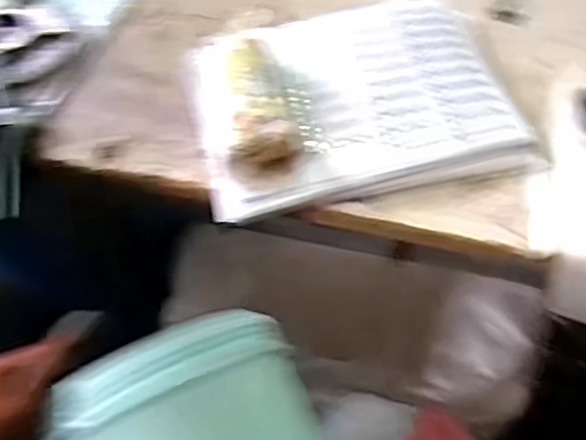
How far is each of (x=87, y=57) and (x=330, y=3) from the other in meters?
0.25

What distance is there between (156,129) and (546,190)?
33.7 cm

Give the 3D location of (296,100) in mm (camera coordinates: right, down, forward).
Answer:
(4, -104, 530)

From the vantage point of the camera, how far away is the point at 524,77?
552mm

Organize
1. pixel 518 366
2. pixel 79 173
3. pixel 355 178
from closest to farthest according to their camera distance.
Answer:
pixel 355 178 < pixel 79 173 < pixel 518 366

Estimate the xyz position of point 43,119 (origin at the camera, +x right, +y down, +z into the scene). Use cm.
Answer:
(-21.6, -9.1, 55.7)

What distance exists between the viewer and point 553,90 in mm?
540

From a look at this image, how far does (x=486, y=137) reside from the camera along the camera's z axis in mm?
503

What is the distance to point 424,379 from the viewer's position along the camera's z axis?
0.63 meters

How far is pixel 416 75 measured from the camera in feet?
1.80

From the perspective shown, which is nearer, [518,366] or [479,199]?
[479,199]

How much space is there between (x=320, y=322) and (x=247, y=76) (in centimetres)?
32.1

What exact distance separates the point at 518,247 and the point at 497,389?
214mm

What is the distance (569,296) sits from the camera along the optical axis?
464 mm

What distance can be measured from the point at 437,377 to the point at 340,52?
331mm

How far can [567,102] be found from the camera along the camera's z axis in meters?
0.53

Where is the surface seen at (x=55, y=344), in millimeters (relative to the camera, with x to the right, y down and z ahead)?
(-126, 64, 355)

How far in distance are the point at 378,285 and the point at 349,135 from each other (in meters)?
0.29

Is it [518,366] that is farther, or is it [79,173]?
[518,366]

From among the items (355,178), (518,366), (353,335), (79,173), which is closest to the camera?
(355,178)

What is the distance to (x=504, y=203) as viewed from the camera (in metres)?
0.48

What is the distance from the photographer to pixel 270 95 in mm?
514

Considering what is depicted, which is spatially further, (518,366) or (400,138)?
(518,366)
